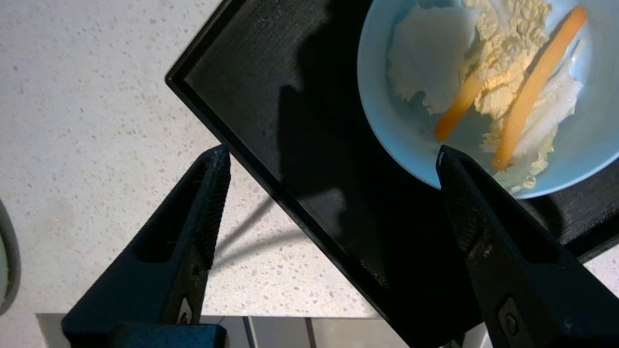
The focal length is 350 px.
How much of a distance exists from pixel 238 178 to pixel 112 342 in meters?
0.197

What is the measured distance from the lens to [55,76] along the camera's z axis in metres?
0.274

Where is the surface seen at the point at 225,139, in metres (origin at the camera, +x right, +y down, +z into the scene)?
(-0.055, -0.022, 0.230)

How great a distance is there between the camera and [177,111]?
25.3 centimetres

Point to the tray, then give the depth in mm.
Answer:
(293,153), 234 mm

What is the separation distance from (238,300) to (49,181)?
0.631 ft

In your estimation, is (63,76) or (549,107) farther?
(63,76)

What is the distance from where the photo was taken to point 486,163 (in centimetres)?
17.4

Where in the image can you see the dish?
[391, 132]

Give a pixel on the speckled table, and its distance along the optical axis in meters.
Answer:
(75, 82), 0.270 meters

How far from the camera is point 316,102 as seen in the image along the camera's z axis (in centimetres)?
22.3

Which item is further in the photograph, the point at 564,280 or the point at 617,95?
the point at 617,95

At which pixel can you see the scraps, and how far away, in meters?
(505, 82), 0.178 meters

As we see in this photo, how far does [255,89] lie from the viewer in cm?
23.2

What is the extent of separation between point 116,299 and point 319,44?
0.609 ft

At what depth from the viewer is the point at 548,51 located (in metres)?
0.172

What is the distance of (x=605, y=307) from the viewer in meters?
0.066

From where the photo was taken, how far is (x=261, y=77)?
9.04 inches

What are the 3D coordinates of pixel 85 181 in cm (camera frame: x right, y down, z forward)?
(-18.4, 0.6, 28.8)

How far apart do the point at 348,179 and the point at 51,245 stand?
278 mm

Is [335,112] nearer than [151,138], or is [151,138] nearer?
[335,112]
